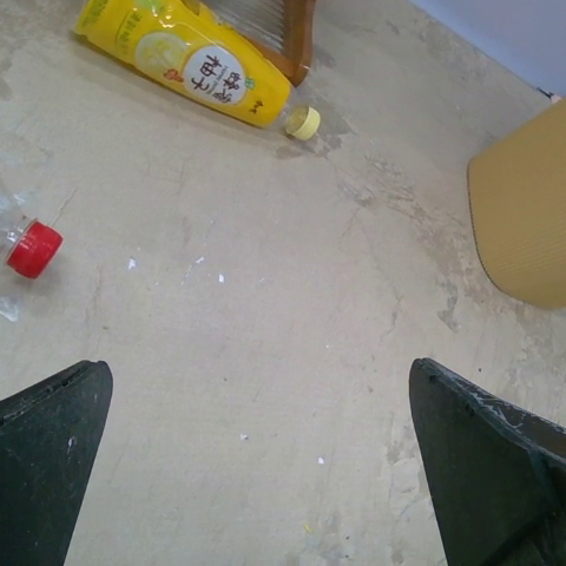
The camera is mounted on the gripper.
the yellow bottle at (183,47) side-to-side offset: left by 67 mm
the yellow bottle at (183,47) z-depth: 375 mm
